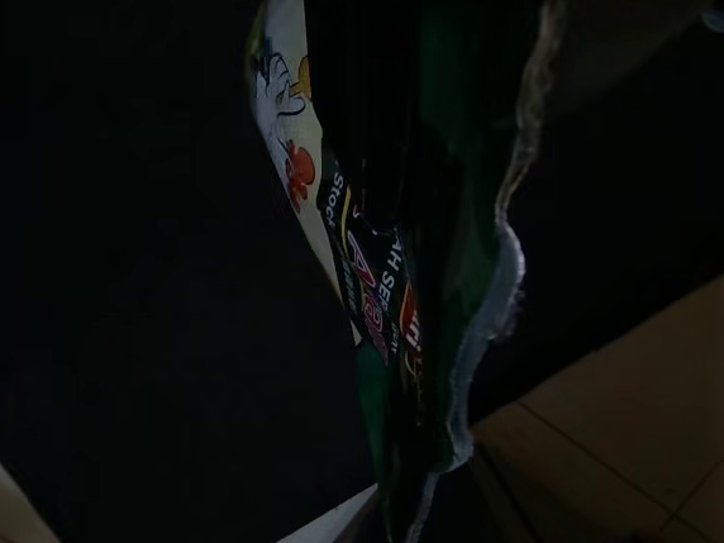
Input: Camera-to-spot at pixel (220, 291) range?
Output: Somewhere near 67.4 cm.
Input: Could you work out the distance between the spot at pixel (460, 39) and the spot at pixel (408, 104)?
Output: My estimate is 1.5 cm.
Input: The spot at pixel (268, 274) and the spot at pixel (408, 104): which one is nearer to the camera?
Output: It looks like the spot at pixel (408, 104) is nearer.
